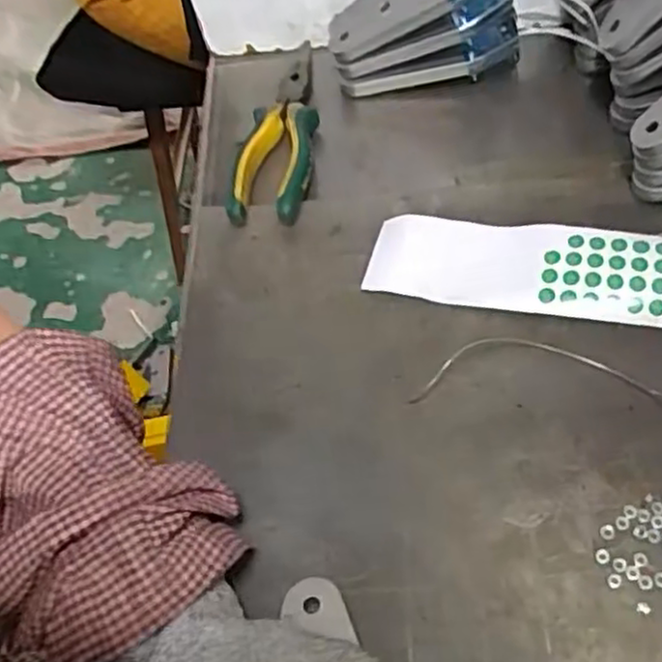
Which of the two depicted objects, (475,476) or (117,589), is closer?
(117,589)

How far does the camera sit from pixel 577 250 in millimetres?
419

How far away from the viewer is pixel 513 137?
20.15 inches

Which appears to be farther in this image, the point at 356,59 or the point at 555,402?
the point at 356,59

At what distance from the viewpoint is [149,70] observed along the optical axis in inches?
43.93

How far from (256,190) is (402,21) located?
16.0 centimetres

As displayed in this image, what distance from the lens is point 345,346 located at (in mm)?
429

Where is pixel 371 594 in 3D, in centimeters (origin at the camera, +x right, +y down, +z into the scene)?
(2.2, 13.4, 34.0)

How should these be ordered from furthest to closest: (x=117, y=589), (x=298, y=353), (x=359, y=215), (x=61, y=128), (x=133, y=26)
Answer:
(x=61, y=128) > (x=133, y=26) > (x=359, y=215) > (x=298, y=353) > (x=117, y=589)

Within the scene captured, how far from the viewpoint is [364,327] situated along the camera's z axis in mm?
435

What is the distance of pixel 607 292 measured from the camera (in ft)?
1.33

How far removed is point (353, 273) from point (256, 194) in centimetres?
10.0

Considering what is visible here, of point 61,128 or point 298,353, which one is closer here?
point 298,353

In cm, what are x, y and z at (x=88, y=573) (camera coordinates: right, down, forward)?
(-9.7, 10.0, 29.1)

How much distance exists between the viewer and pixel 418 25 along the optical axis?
1.679 ft

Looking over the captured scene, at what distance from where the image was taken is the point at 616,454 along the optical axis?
1.170 feet

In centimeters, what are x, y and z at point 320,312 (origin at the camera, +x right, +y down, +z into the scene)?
(-0.4, -1.0, 44.5)

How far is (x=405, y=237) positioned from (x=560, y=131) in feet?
0.49

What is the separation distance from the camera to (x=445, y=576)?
340 mm

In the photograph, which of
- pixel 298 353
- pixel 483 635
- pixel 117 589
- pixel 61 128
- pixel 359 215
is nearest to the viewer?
pixel 117 589

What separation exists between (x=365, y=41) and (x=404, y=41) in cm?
2.9

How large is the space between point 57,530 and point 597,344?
0.30 meters

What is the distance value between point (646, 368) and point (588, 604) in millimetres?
140
